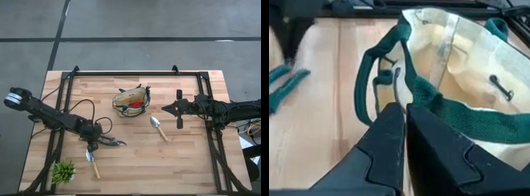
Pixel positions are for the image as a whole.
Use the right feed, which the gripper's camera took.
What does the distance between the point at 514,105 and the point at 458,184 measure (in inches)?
8.90

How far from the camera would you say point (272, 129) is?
1.278 ft

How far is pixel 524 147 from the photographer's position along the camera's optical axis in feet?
0.709

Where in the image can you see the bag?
(494, 103)

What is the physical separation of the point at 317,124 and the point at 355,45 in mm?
207

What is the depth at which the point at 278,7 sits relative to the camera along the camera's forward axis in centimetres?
41.1

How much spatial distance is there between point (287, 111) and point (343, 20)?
0.958 ft

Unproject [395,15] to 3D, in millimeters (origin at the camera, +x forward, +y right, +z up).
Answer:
(673, -9, 168)

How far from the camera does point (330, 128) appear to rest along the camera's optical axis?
0.402 meters

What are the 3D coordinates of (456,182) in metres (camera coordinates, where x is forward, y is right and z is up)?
(0.065, 0.010, -0.015)

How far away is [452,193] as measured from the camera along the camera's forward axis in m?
0.068

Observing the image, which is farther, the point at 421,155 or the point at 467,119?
the point at 467,119

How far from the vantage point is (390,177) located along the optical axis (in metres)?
0.063

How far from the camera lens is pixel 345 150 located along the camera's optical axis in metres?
0.377

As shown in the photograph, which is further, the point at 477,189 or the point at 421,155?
the point at 421,155

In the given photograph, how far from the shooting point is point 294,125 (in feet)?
1.306
